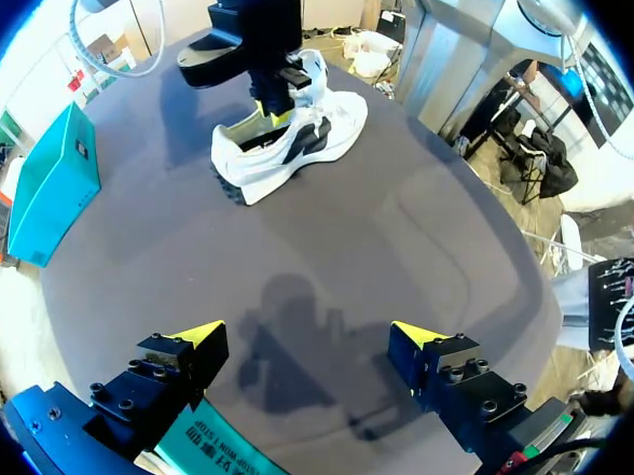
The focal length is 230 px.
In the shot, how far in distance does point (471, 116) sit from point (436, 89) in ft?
0.63

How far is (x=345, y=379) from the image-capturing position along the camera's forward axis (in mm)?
262

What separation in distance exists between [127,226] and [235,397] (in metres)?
0.34

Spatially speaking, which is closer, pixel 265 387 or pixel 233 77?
pixel 233 77

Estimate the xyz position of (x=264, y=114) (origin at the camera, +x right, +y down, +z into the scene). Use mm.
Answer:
(-71, -170, 277)

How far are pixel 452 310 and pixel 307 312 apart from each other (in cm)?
22.6

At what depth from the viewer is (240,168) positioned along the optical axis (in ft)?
0.87

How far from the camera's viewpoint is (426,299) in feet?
1.00

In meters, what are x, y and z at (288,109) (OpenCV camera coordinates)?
(-0.033, -0.152, 0.239)

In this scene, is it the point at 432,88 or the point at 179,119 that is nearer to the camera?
the point at 179,119

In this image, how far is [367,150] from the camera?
0.38m

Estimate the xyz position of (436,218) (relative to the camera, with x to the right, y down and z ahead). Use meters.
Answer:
(0.202, -0.033, 0.348)

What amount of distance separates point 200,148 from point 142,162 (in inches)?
5.46

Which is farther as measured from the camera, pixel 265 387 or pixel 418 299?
pixel 418 299

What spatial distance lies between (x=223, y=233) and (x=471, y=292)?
0.41 m

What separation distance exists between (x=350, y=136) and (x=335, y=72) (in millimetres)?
269

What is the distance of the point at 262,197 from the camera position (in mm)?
330

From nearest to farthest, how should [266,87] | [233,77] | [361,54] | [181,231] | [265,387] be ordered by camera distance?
1. [233,77]
2. [266,87]
3. [265,387]
4. [181,231]
5. [361,54]

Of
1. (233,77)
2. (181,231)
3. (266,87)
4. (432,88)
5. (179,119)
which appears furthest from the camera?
(432,88)

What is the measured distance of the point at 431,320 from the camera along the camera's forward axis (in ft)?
0.97

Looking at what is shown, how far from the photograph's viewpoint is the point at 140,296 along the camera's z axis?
270 mm

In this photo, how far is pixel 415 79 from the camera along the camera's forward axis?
58.0 cm

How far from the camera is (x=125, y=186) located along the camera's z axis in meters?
0.33
